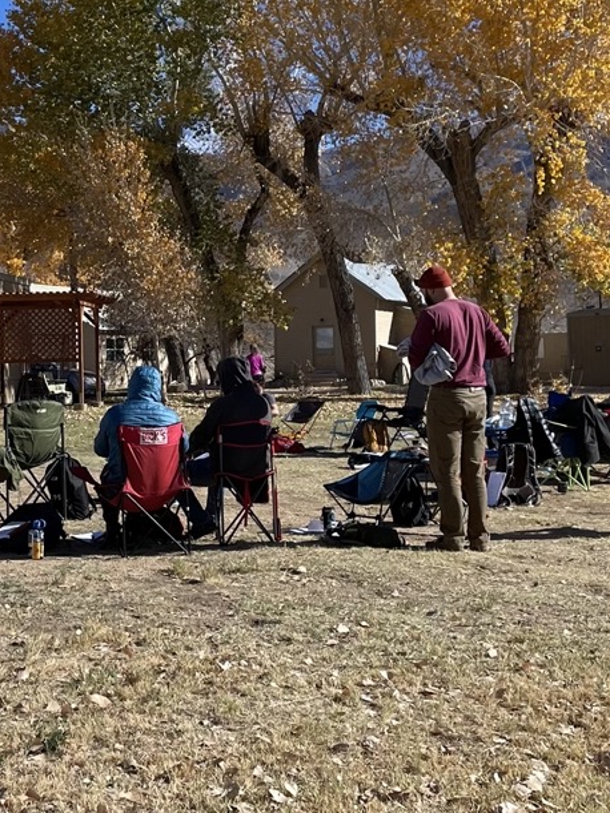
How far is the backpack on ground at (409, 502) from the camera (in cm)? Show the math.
Edge pixels: (411, 476), (411, 528)
Physical span ≈ 31.3 cm
Span in pixels = 528 - 476 = 52 px
Focal length ≈ 1480 px
Depth = focal length * physical span / span in pixels = 1480 * 31.3 / 52 = 890.8 cm
